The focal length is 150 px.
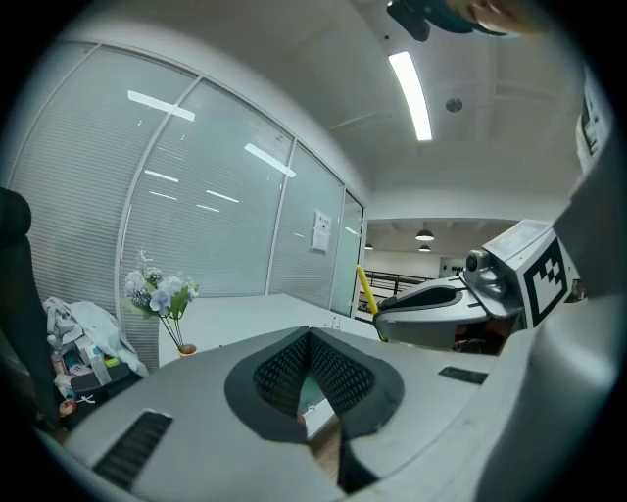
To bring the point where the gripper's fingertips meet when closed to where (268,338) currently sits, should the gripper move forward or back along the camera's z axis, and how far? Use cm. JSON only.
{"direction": "back", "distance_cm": 3.0}

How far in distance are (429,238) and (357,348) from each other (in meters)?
4.878

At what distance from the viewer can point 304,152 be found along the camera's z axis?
1.525m

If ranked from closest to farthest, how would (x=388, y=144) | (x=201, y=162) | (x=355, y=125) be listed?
1. (x=201, y=162)
2. (x=355, y=125)
3. (x=388, y=144)

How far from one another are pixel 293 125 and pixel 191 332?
6.535 feet

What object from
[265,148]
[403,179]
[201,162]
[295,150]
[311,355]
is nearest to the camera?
[311,355]

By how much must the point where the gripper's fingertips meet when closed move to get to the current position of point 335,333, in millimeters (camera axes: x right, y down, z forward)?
(7, 3, -18)

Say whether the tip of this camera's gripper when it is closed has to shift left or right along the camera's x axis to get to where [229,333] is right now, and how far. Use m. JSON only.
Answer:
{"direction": "left", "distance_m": 0.370}

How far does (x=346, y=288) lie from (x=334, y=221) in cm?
126.0

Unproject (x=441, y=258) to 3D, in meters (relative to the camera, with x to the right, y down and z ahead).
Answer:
(4.139, 0.259, 3.910)

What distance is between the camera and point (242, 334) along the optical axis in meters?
0.561

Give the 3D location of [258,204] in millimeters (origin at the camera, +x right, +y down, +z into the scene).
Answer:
(-463, -386, 1168)

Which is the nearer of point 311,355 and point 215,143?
point 311,355

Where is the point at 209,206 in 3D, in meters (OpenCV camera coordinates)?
(-0.721, -0.305, 0.878)

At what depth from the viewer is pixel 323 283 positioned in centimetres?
197.5

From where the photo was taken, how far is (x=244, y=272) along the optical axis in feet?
3.660

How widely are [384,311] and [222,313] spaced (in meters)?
0.877

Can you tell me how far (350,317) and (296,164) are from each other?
281.2 cm

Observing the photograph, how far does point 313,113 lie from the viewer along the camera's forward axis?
5.213 feet

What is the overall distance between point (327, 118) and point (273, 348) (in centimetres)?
272.1

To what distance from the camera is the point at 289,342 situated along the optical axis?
0.078m

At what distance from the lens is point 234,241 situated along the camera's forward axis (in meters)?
1.043

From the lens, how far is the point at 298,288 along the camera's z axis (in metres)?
1.605

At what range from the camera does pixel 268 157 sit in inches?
46.95

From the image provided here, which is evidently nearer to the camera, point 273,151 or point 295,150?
point 273,151

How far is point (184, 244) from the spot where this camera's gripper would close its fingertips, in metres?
1.073

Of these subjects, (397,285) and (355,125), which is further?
(397,285)
